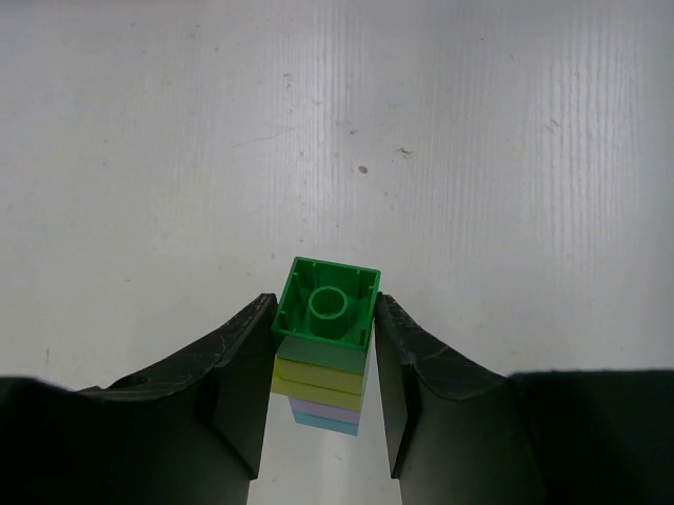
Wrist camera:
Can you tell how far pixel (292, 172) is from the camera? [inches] 10.2
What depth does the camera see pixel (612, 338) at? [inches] 9.2
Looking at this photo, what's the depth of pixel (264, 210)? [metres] 0.262
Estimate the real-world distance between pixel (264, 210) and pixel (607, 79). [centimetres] 21.7
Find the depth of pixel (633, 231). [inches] 9.2
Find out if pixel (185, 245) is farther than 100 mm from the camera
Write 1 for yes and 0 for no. 1
